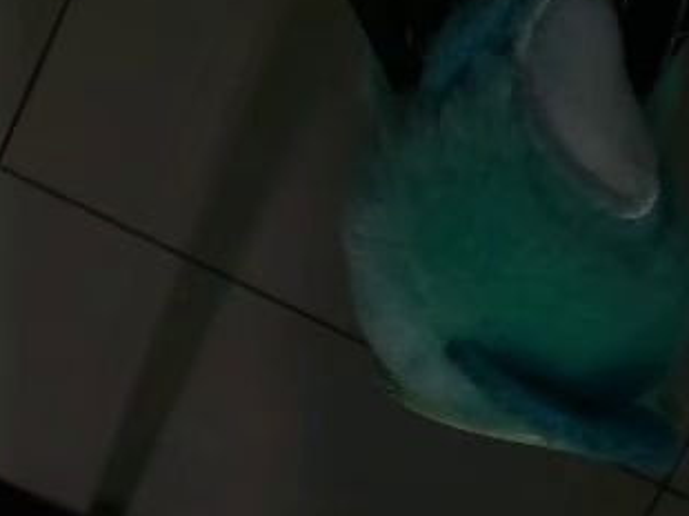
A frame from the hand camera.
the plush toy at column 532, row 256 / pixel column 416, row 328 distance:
0.018 m
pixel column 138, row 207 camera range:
0.792 m
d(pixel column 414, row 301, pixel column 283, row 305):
0.701 m
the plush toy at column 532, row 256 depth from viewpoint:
0.077 m
